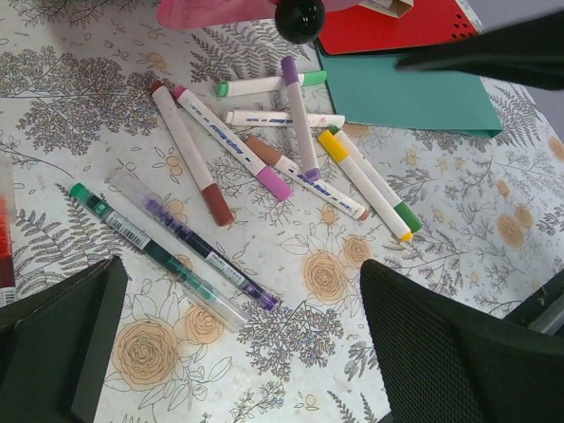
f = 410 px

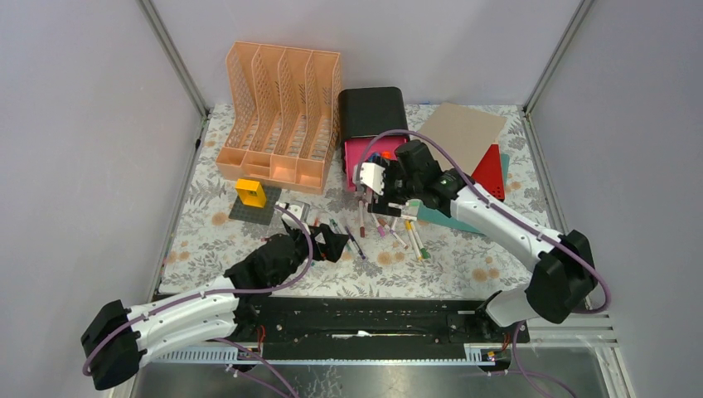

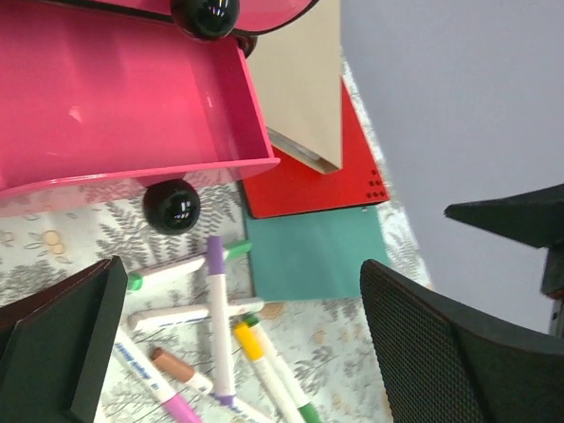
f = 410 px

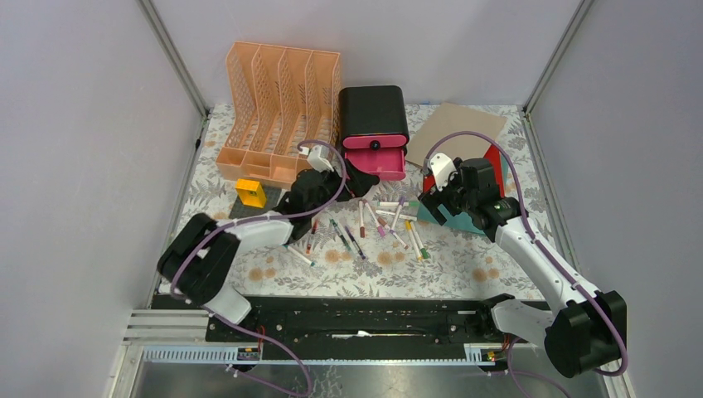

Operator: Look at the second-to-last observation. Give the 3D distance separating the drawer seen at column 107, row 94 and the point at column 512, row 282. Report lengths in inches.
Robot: 26.6in
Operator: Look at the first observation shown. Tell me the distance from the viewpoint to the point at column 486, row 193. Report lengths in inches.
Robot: 18.7in
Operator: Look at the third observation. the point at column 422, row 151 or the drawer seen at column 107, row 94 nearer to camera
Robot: the drawer seen at column 107, row 94
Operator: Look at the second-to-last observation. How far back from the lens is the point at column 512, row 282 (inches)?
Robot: 26.6in
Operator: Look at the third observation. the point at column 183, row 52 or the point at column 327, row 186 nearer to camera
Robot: the point at column 183, row 52
